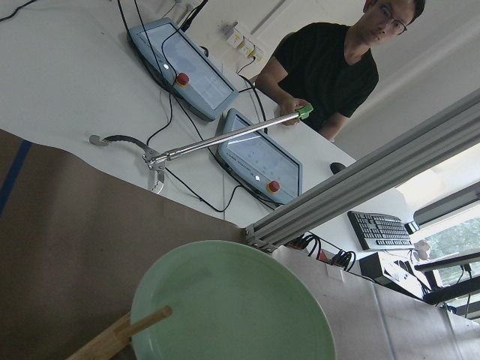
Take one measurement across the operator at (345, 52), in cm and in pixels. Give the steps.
True span ≈ 39.2 cm
Edge pixels: (306, 26), (378, 74)
Span in pixels = √((378 - 306)² + (74 - 26)²) = 87 px
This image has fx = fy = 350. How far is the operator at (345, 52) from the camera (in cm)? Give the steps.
Depth = focal length · true span / span in pixels = 350 · 39.2 / 87 = 157.7 cm
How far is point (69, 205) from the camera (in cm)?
44.0
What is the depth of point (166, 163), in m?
0.74
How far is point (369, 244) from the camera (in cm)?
117.7
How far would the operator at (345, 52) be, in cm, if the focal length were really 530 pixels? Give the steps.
Depth = focal length · true span / span in pixels = 530 · 39.2 / 87 = 238.8 cm
